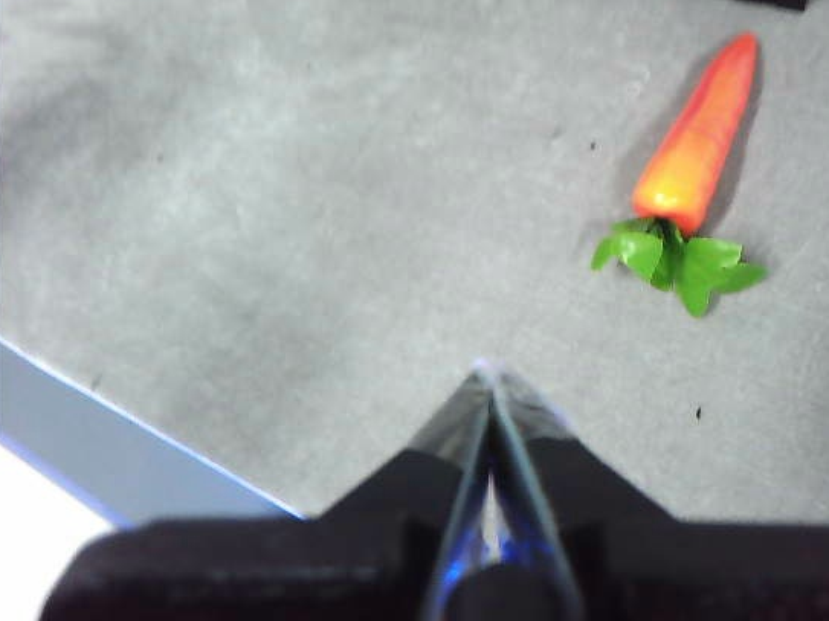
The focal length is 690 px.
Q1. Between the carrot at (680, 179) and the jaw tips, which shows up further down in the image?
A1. The jaw tips.

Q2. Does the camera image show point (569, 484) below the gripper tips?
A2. Yes.

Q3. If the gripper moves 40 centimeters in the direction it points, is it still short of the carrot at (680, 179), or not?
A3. No.

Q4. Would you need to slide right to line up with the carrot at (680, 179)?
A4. Yes.

